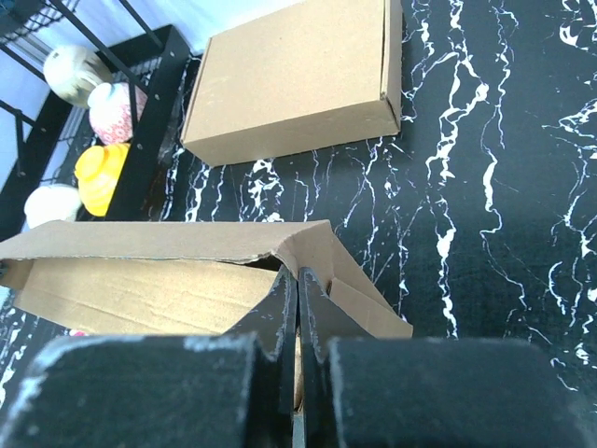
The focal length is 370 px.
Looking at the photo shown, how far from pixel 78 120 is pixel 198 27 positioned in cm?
31.4

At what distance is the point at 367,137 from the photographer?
1.316 ft

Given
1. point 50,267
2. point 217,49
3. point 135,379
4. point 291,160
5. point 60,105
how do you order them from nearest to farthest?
1. point 135,379
2. point 50,267
3. point 291,160
4. point 217,49
5. point 60,105

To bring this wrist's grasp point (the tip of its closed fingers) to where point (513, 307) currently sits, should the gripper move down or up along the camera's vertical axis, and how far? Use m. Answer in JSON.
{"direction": "down", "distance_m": 0.043}

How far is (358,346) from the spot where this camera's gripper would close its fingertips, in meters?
0.116

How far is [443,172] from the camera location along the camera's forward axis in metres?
0.351

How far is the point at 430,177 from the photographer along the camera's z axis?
35.5 cm

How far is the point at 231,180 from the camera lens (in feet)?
1.573

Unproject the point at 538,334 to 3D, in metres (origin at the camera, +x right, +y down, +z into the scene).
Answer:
(0.177, 0.080, 0.270)

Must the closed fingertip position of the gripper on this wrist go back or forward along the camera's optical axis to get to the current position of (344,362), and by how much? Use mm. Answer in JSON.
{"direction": "back", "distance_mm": 116}

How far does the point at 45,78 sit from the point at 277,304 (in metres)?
0.805

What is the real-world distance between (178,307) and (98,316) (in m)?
0.067

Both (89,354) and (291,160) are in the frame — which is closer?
(89,354)

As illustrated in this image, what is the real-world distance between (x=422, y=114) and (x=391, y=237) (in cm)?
14.0

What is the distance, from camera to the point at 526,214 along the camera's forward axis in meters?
0.304

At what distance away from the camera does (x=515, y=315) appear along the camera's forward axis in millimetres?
281

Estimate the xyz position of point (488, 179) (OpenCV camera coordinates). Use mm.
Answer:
(169, -44, 329)

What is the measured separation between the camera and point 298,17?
440 millimetres

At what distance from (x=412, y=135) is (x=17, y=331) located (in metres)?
0.660

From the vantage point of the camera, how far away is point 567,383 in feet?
0.830

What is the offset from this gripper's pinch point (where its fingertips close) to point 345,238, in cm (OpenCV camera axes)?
(4.6, -0.9, 22.4)

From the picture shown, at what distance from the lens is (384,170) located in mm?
381

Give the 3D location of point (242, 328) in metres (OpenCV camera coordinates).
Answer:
(-0.014, 0.024, 0.086)

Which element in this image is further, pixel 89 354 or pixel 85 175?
pixel 85 175

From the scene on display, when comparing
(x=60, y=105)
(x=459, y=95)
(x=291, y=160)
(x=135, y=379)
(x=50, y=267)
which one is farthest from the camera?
(x=60, y=105)

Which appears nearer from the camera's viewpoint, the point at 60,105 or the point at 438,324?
the point at 438,324

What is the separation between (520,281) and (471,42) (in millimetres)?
262
